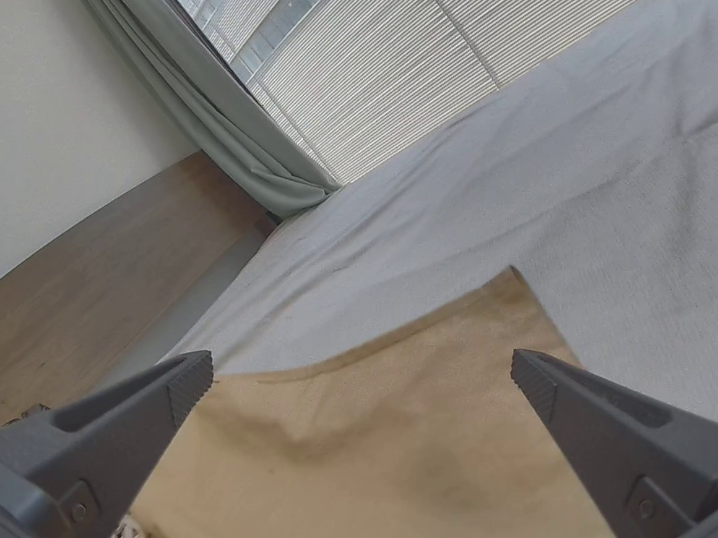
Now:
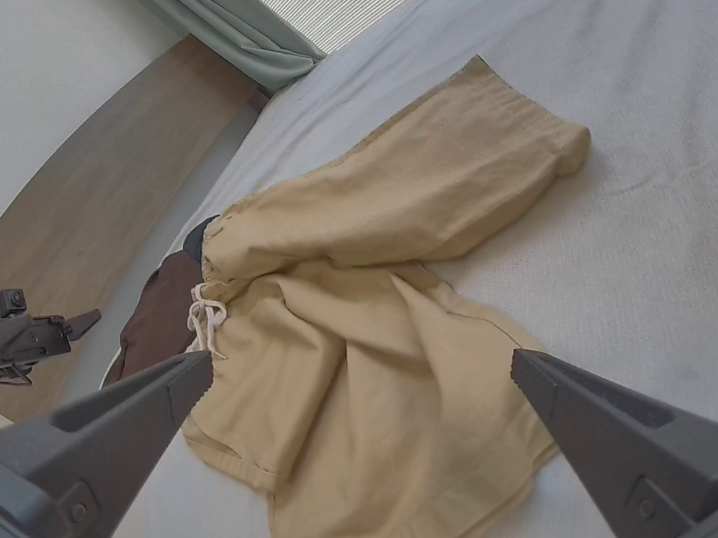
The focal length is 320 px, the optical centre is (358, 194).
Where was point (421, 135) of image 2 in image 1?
[411, 408]
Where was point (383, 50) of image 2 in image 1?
[393, 201]
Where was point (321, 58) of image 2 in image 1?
[334, 189]
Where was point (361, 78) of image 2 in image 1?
[363, 237]
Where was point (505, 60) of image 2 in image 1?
[553, 277]
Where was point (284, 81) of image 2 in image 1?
[292, 210]
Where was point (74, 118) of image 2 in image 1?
[67, 217]
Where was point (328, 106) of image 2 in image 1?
[321, 267]
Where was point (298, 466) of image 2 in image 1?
out of view
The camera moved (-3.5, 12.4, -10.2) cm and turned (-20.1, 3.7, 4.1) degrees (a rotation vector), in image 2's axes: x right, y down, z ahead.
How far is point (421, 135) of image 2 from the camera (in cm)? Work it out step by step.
In image 1: (411, 408)
Lens distortion: too large to triangulate
Estimated depth: about 32.1 cm
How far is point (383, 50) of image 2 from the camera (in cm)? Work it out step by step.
In image 1: (393, 201)
Lens distortion: too large to triangulate
Estimated depth: about 70.2 cm
